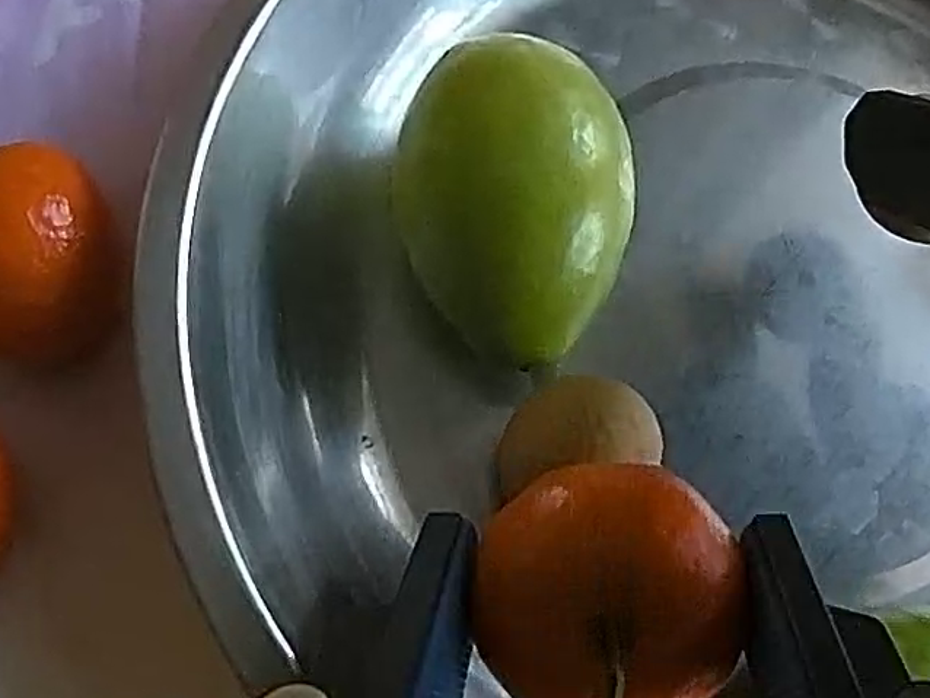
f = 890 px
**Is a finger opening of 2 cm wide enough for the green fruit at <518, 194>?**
no

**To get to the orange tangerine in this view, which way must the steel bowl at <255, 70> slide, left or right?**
right

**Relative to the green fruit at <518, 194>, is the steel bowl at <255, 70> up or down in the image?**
up

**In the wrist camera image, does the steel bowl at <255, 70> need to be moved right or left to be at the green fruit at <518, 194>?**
right

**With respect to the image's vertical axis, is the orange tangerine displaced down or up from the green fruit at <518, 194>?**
down

